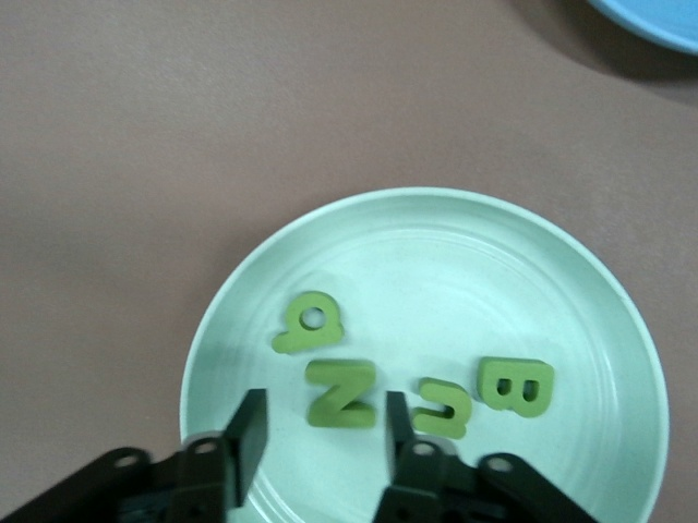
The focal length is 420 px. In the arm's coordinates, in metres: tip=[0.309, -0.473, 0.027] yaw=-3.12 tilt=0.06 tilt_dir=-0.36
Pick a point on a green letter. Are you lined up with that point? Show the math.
Green letter: at (350, 378)
Where the gripper would land: (332, 402)
Gap right in the picture ≈ 0.008 m
Gap up in the picture ≈ 0.011 m
Picture right, in the arm's axes = (cos(yaw), sin(yaw)) = (cos(-3.12), sin(-3.12)) = (-1.000, -0.022)
Picture up, in the arm's axes = (-sin(yaw), cos(yaw)) = (0.022, -1.000)
Move = gap right × picture right + gap up × picture up = 0.008 × (-1.000, -0.022) + 0.011 × (0.022, -1.000) = (-0.008, -0.011) m
Target = tip + move = (0.309, -0.473) + (-0.008, -0.011) = (0.301, -0.484) m
Length of the move = √((-0.008)² + (-0.011)²) = 0.014 m
Lined up (within 0.02 m)? 0.014 < 0.02, so yes
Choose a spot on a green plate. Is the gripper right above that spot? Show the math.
Green plate: at (444, 278)
Where the gripper would land: (332, 402)
Gap right in the picture ≈ 0.050 m
Gap up in the picture ≈ 0.054 m
Picture right, in the arm's axes = (cos(yaw), sin(yaw)) = (cos(-3.12), sin(-3.12)) = (-1.000, -0.022)
Picture up, in the arm's axes = (-sin(yaw), cos(yaw)) = (0.022, -1.000)
Move = gap right × picture right + gap up × picture up = 0.050 × (-1.000, -0.022) + 0.054 × (0.022, -1.000) = (-0.049, -0.055) m
Target = tip + move = (0.309, -0.473) + (-0.049, -0.055) = (0.260, -0.528) m
Length of the move = √((-0.049)² + (-0.055)²) = 0.074 m
Lined up (within 0.02 m)? 0.074 ≥ 0.02, so no
